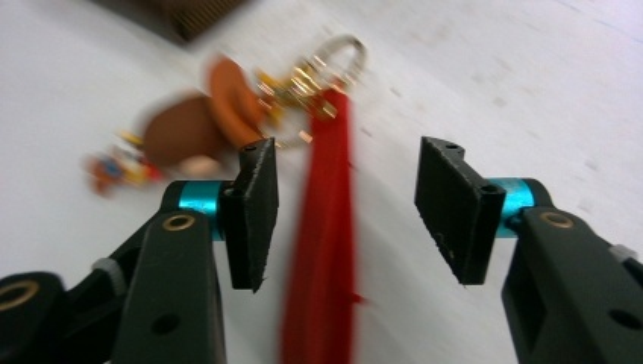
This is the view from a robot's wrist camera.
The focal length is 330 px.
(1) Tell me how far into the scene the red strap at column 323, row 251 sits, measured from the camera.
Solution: The depth of the red strap at column 323, row 251 is 0.11 meters.
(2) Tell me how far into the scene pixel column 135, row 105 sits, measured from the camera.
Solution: The depth of pixel column 135, row 105 is 0.15 meters.
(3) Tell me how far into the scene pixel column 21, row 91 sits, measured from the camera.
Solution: The depth of pixel column 21, row 91 is 0.15 meters.
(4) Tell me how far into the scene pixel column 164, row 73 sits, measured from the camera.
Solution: The depth of pixel column 164, row 73 is 0.15 meters.
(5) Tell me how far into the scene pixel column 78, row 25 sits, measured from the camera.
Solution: The depth of pixel column 78, row 25 is 0.17 meters.
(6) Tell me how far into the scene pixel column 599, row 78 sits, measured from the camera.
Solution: The depth of pixel column 599, row 78 is 0.15 meters.
